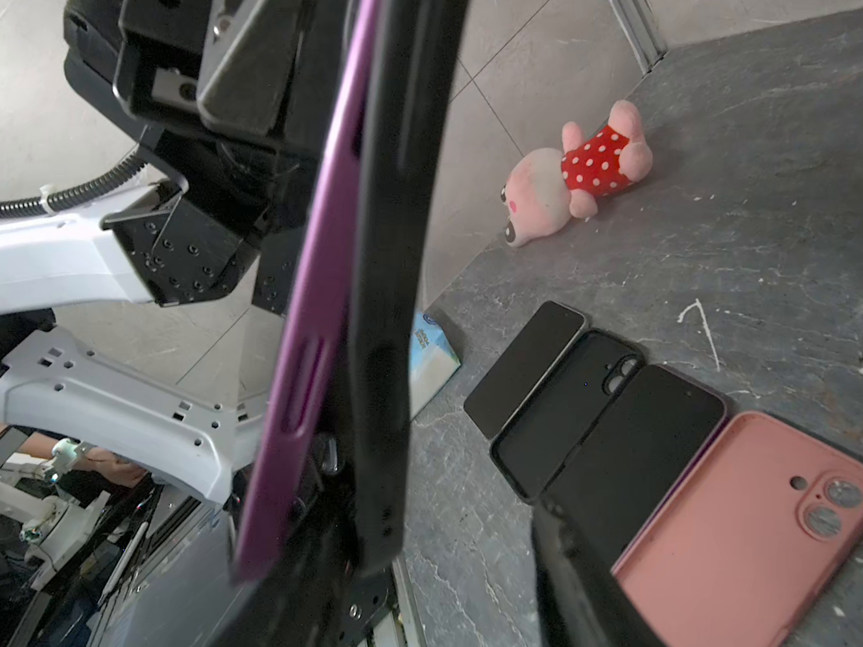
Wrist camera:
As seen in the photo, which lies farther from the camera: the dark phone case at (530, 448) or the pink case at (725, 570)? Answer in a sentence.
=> The dark phone case is the farther one.
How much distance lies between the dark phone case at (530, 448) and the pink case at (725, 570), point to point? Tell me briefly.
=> Around 157 millimetres.
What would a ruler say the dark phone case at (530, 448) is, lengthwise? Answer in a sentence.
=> I'd guess 151 millimetres.
